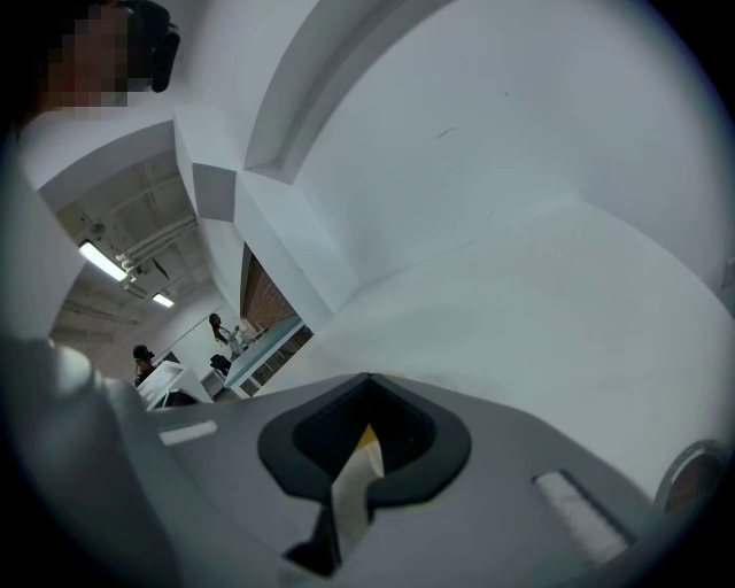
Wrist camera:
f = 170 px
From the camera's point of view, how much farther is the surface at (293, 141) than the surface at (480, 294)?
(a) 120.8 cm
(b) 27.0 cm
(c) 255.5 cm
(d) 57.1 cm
b
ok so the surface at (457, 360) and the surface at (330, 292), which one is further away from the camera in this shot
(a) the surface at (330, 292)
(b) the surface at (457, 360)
a
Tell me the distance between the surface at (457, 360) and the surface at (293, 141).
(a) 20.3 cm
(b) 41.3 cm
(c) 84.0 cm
c
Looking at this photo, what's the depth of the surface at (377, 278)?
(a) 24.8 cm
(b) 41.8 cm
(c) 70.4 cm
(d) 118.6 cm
c
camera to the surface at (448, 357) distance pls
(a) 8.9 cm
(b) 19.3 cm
b
